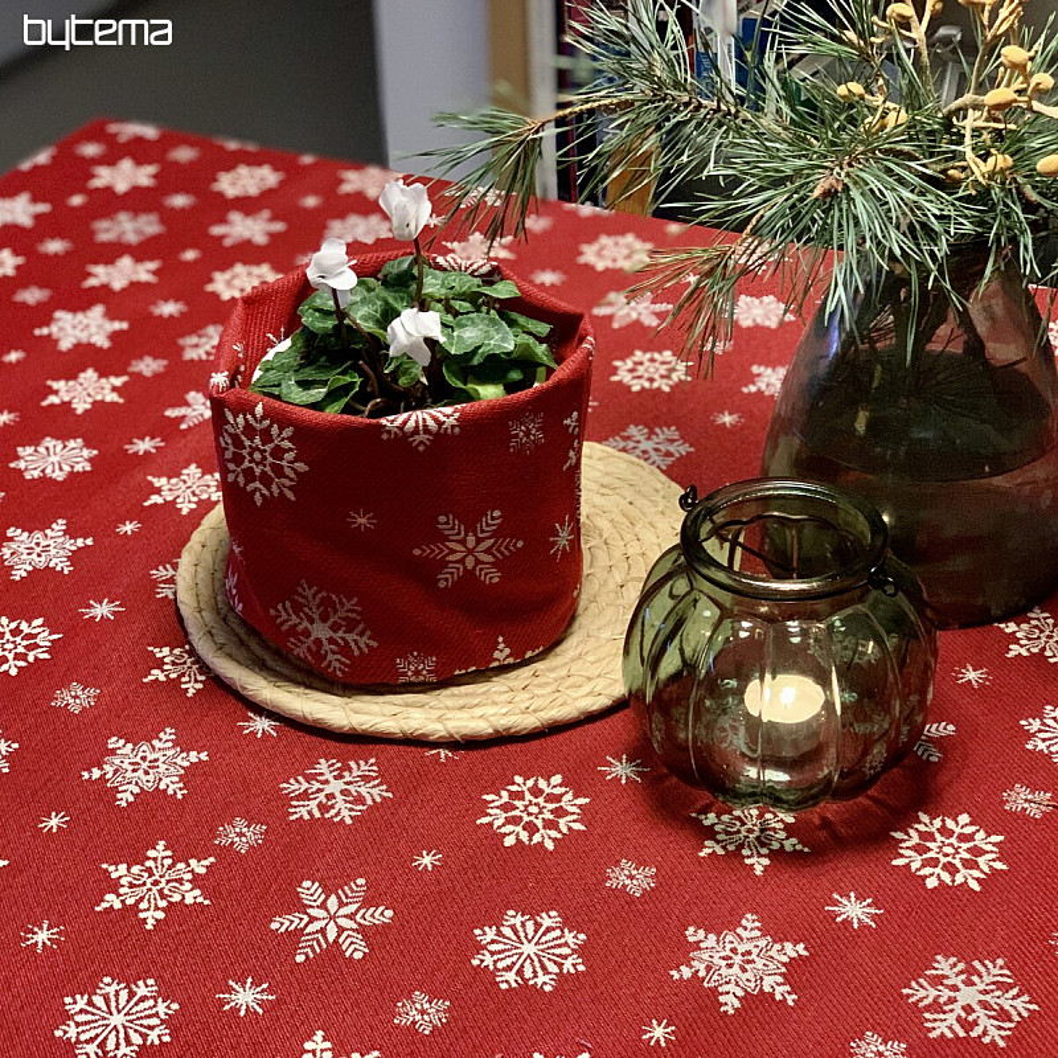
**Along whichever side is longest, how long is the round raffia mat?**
22.9 cm

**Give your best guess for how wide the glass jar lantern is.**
13.2 cm

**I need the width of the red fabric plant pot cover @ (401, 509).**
16.5 cm

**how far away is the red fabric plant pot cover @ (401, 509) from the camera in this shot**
94.2 cm

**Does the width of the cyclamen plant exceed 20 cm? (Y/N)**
N

